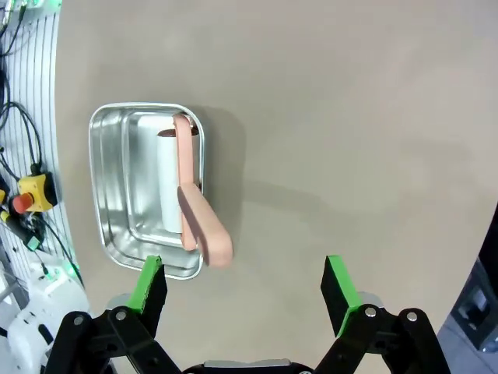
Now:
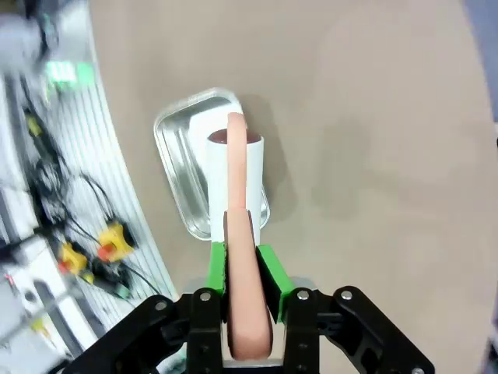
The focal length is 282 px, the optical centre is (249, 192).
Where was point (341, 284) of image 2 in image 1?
[252, 336]
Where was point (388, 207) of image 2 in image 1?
hidden
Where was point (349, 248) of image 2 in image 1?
[274, 311]
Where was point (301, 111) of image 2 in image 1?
[280, 156]
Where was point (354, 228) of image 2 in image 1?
[286, 296]
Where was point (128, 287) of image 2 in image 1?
[39, 239]
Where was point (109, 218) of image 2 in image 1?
[34, 162]
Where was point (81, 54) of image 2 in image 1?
out of view
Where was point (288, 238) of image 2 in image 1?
[211, 280]
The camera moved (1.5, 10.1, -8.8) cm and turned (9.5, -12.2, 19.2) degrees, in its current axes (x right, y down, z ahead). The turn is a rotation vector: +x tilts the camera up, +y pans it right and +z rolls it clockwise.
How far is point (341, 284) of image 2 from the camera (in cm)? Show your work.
In image 1: (252, 336)
Lens distortion: too large to triangulate
Depth ≈ 41.4 cm
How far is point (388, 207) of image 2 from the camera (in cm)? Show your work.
In image 1: hidden, so can't triangulate
Depth ≈ 36.7 cm
